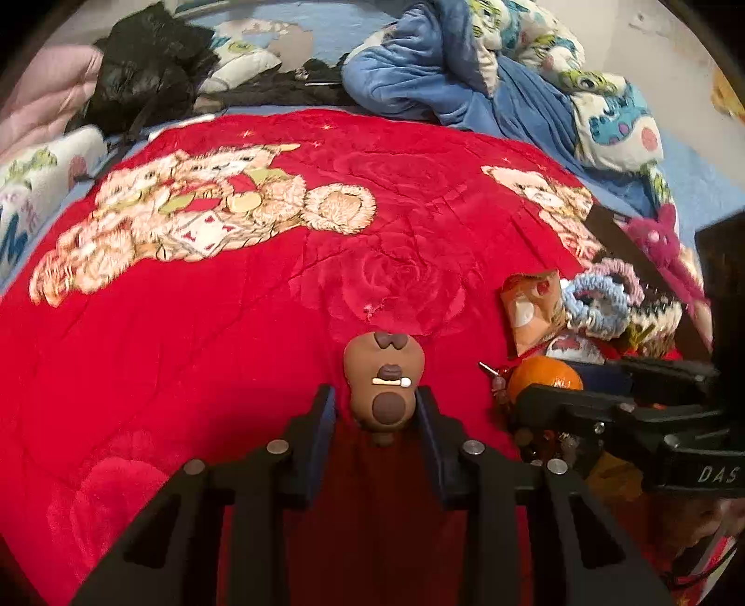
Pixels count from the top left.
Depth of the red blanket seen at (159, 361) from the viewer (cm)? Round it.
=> It's 11cm away.
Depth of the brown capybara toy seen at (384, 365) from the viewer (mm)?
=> It's about 109mm away.
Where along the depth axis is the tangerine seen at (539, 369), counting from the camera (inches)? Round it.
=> Close to 4in.
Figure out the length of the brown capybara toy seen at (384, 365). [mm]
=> I'd say 44mm.
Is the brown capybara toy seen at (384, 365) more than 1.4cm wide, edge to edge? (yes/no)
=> yes
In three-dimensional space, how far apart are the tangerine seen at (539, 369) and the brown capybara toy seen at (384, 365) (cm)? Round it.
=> Just about 7cm.
